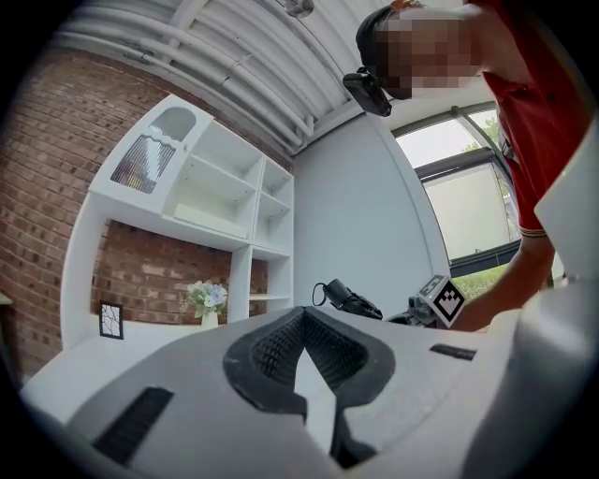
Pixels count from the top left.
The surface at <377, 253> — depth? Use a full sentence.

Looking through the camera, the surface at <377, 253> is about 86.9 centimetres away.

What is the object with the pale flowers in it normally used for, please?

Holding and displaying flowers

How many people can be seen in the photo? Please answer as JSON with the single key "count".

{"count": 1}

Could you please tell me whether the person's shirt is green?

No, the shirt is red.

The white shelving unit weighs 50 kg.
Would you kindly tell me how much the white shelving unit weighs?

50 kg

